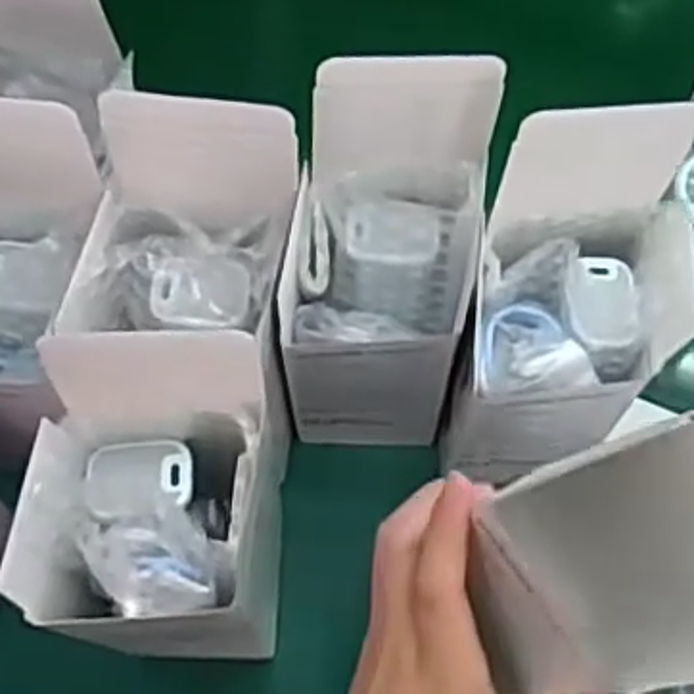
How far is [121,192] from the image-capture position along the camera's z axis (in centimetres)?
40.9

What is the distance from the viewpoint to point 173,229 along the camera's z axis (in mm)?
423

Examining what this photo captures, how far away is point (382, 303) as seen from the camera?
45.8 centimetres

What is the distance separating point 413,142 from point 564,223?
71 mm

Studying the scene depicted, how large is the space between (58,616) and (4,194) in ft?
0.530

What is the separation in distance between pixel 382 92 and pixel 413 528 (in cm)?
15.6

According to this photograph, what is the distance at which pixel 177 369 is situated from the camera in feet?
1.326

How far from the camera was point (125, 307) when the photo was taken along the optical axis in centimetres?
43.3

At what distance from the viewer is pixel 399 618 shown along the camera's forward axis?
376mm

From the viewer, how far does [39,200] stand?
423 mm

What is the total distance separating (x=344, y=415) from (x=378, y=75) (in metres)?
0.211

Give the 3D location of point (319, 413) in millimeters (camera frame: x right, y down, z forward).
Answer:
(-13, 32, 539)

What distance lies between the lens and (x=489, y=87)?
384mm

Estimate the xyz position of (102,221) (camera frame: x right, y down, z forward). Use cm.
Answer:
(-9.2, -4.8, 40.8)

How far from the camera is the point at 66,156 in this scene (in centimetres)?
38.2

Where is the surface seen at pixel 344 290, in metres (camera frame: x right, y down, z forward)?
(-0.001, -0.025, 0.460)
